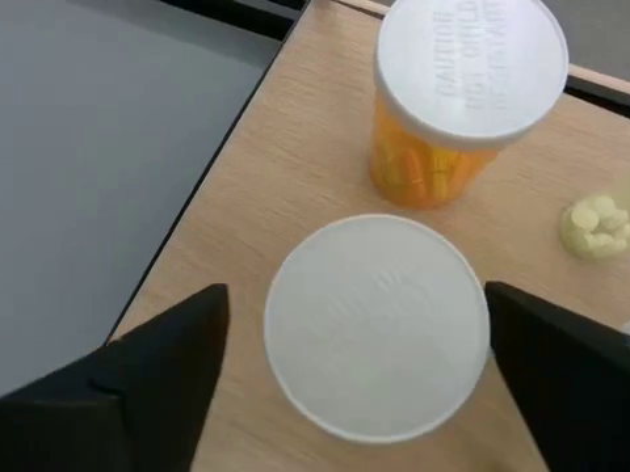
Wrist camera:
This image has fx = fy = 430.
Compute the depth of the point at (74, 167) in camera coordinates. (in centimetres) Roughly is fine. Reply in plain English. The point at (74, 167) appears at a camera distance of 22 cm.
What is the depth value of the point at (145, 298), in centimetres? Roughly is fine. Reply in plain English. The point at (145, 298) sits 16 cm from the camera.
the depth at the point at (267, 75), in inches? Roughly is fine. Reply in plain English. The z-distance from the camera to the point at (267, 75) is 7 in.
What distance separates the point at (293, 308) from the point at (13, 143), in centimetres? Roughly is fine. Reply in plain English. The 3D distance between the point at (293, 308) and the point at (13, 143) comes to 21 cm.
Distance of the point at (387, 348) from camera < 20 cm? Yes
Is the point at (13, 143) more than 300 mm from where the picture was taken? No
